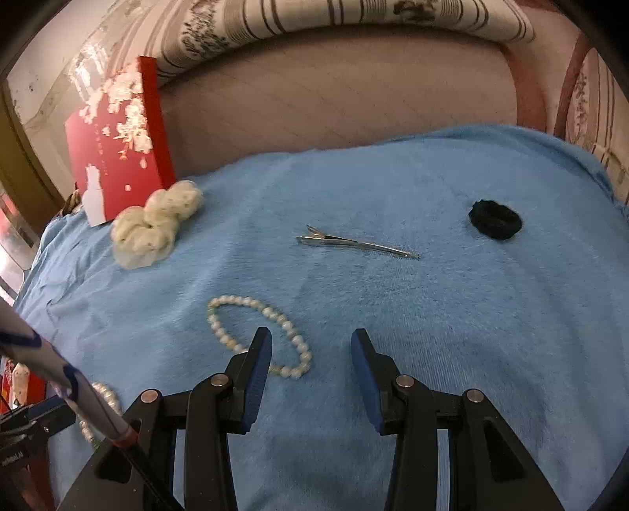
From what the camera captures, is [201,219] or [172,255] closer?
[172,255]

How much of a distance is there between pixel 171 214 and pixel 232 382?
196 mm

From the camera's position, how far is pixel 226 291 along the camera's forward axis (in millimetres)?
162

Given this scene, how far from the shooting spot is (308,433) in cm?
10.1

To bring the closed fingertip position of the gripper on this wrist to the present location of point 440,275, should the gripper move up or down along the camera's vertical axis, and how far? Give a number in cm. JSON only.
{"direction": "up", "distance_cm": 3.3}

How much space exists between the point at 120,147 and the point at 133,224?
157 millimetres

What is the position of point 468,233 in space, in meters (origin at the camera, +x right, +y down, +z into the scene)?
(0.117, -0.027, 0.149)

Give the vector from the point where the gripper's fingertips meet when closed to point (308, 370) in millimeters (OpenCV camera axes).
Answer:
(-2, 17, -7)

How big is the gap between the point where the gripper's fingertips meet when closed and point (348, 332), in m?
0.02

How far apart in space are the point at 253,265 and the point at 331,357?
0.294 ft

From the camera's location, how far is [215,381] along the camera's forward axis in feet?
0.24

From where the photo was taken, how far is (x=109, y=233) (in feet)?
0.93

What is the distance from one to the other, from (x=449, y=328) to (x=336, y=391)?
0.07m

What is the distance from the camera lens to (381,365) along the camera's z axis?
0.09 m

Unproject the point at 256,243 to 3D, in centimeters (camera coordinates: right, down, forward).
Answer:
(-4.2, -2.1, 18.8)

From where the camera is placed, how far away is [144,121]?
0.22 meters

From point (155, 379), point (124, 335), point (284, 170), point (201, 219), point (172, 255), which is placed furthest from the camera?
point (284, 170)

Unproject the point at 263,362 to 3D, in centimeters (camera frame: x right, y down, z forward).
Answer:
(-2.0, 3.9, 9.6)

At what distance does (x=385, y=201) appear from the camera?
7.48 inches

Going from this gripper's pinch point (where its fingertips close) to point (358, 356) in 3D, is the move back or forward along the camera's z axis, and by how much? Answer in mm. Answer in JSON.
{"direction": "back", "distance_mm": 30}

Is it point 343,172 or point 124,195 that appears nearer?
point 343,172

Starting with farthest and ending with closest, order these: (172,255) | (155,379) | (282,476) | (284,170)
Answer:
(284,170)
(172,255)
(155,379)
(282,476)

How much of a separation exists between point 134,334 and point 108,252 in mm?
184

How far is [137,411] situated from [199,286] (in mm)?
124

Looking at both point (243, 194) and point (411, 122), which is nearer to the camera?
point (243, 194)

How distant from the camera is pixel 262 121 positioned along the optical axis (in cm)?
29.5

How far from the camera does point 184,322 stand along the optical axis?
15.1 cm
